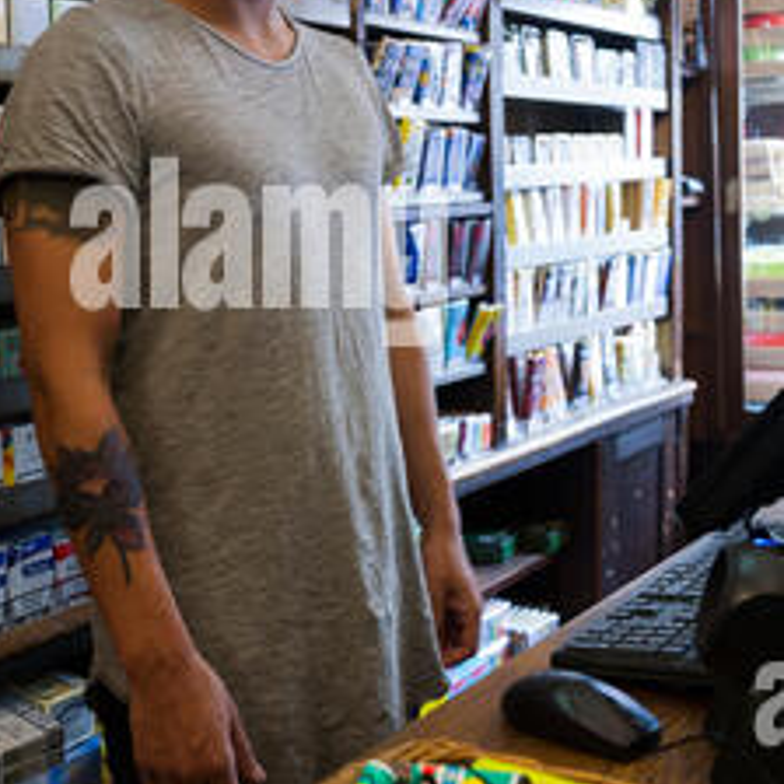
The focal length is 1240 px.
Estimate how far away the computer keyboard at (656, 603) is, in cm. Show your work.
Edges: (717, 532), (680, 691)
Physical size ≈ 15.9 cm
Apparent size = √((717 - 680)² + (691 - 532)²) = 163 px
Depth = focal length · physical size / apparent size = 1240 · 15.9 / 163 = 121.0 cm
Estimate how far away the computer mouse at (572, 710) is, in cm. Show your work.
Edges: (505, 689), (661, 738)
Physical size ≈ 13.3 cm
Apparent size = √((661 - 505)² + (738 - 689)²) = 164 px
Depth = focal length · physical size / apparent size = 1240 · 13.3 / 164 = 100.6 cm
